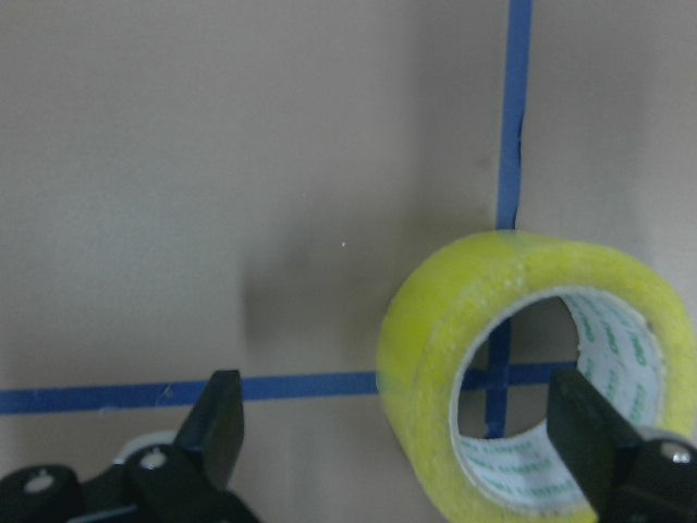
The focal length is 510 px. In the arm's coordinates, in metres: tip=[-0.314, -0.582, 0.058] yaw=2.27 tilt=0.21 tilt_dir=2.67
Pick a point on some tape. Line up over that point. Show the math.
Tape: pixel (437, 326)
Spot straight below the gripper: (363, 338)
Offset right in the picture ≈ 0.016 m
Offset up in the picture ≈ 0.016 m
Picture right, in the arm's axes = (cos(yaw), sin(yaw)) = (cos(2.27), sin(2.27)) = (-0.644, 0.765)
Picture up, in the arm's axes = (-sin(yaw), cos(yaw)) = (-0.765, -0.644)
Move = offset right × picture right + offset up × picture up = 0.016 × (-0.644, 0.765) + 0.016 × (-0.765, -0.644) = (-0.023, 0.002) m
Target = tip + move = (-0.314, -0.582) + (-0.023, 0.002) = (-0.337, -0.580) m
Distance to move = √((-0.023)² + 0.002²) = 0.023 m
Lined up already (within 0.02 m)? 0.023 ≥ 0.02, so no
